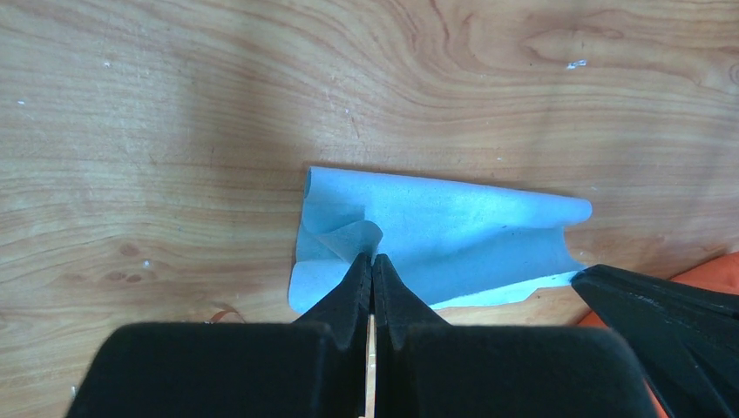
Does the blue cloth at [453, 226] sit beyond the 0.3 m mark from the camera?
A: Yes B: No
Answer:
B
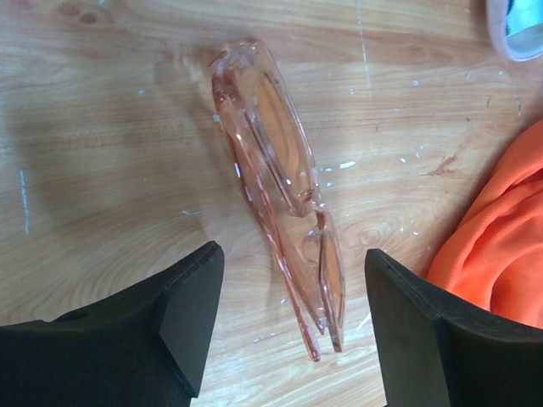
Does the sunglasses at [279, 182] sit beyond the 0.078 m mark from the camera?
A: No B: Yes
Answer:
B
